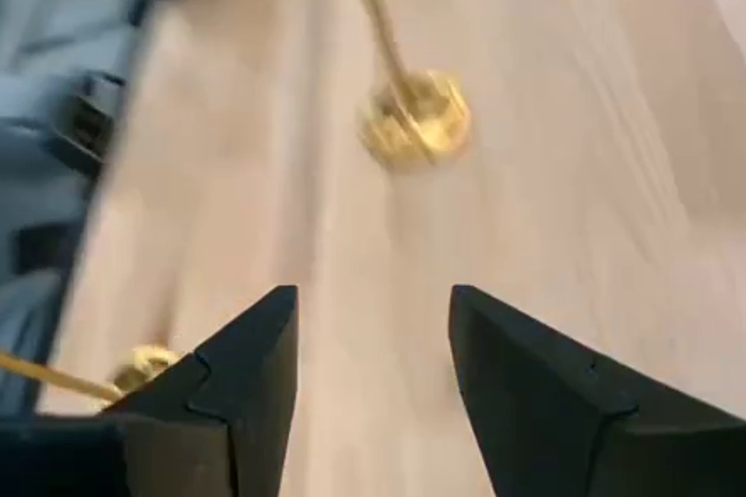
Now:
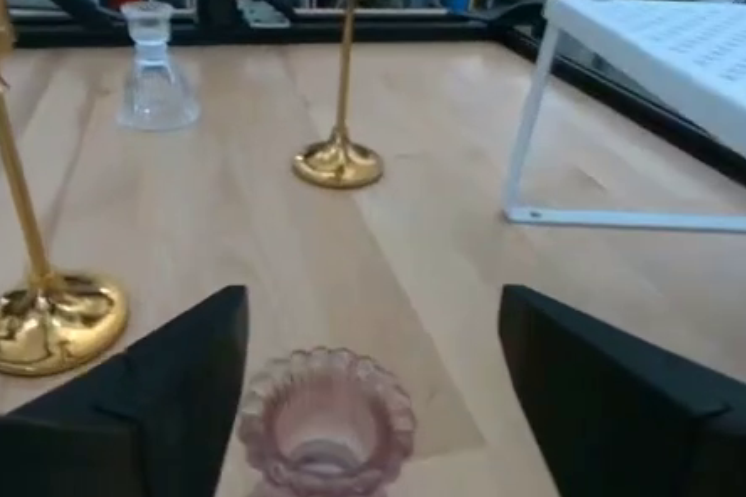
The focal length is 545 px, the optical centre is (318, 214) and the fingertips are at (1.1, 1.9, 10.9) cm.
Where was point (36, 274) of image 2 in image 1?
[394, 85]
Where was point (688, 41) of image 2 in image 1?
out of view
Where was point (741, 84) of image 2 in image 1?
out of view
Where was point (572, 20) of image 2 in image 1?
out of view
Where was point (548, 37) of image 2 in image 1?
out of view
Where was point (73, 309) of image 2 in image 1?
[427, 114]
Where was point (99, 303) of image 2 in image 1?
[444, 106]
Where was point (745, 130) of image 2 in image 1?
out of view
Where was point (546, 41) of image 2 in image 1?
out of view
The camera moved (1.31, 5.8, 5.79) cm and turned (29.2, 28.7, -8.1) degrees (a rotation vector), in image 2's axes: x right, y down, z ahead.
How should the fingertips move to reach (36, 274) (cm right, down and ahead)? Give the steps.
In image 1: (394, 85)
Lens distortion: small
Without the rotation = (394, 85) rotated by (-29.2, -28.7, 8.1) degrees = (102, 367)
Shift in y = 367 − 274 = 93 px
Pixels from centre = 367 − 214 = 153 px
Depth = (focal length × move down − pixels from centre × move ahead) ÷ shift = (545 × 5.8 − 153 × 5.79) ÷ 93 = (3161 − 885.87) ÷ 93 = 2275.13 ÷ 93 = 24.5 cm
Right of the camera = (x − centre x) × depth ÷ focal length = (36 − 318) × 24.5 ÷ 545 = -12.7 cm
Down from the camera = (y − centre y) × depth ÷ focal length = (274 − 214) × 24.5 ÷ 545 = 2.7 cm
Offset = (right, down, depth) − fingertips = (-12.7, 2.7, 24.5) − (1.1, 1.9, 10.9) = (-13.8, 0.8, 13.6) cm
Would the fingertips close on that exact spot? no
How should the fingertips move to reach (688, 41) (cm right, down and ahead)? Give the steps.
In image 1: out of view, so can't triangulate
Depth by eye ≈ 22.5 cm
Right of the camera ≈ 15.5 cm
Down from the camera ≈ -7.3 cm
Offset = (right, down, depth) − fingertips = (15.5, -7.3, 22.5) − (1.1, 1.9, 10.9) = (14.4, -9.2, 11.6) cm
Would the fingertips close on that exact spot? no
